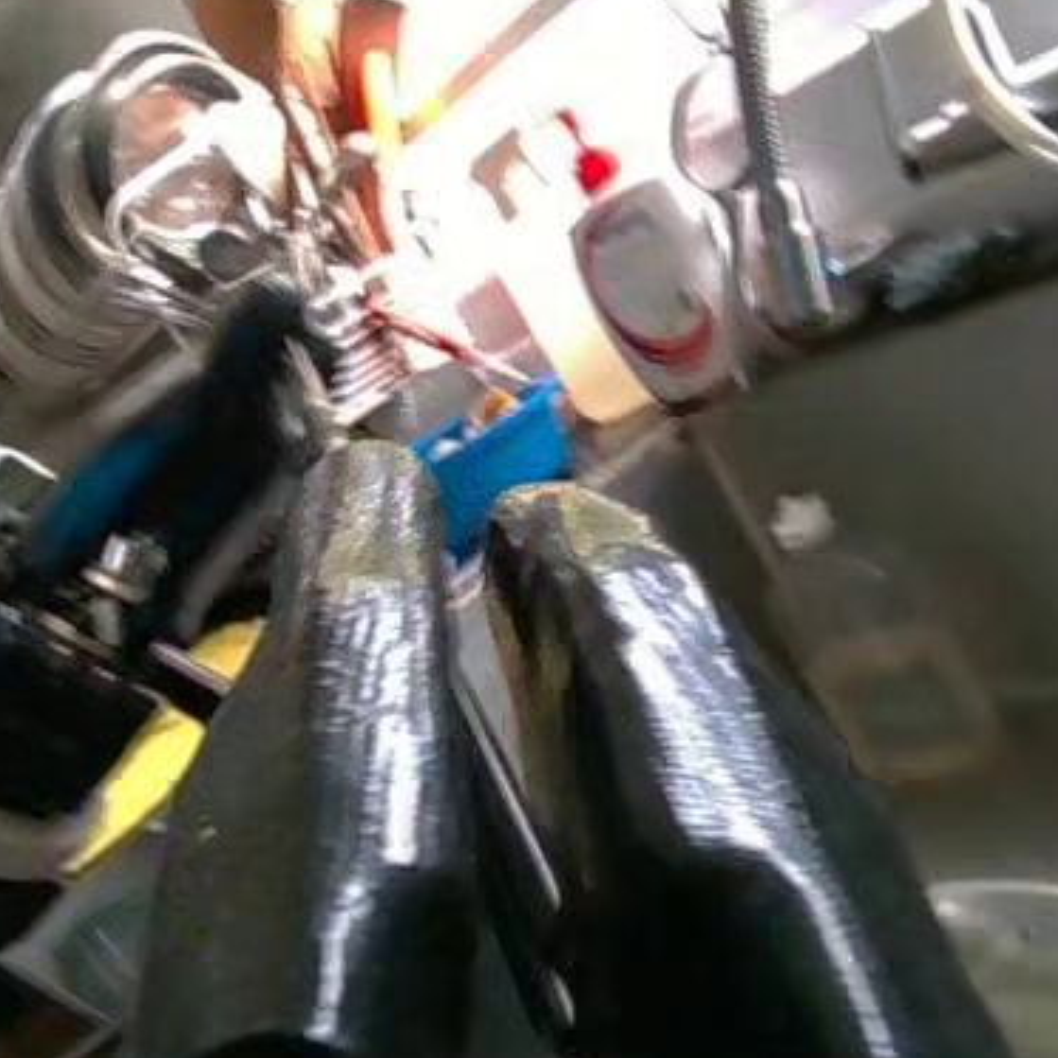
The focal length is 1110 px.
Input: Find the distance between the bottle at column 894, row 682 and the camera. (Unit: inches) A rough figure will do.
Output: Around 24 in.
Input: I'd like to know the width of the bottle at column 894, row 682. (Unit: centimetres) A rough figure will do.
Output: Close to 8 cm.
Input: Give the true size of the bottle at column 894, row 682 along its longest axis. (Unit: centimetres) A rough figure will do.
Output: Somewhere around 18 cm.
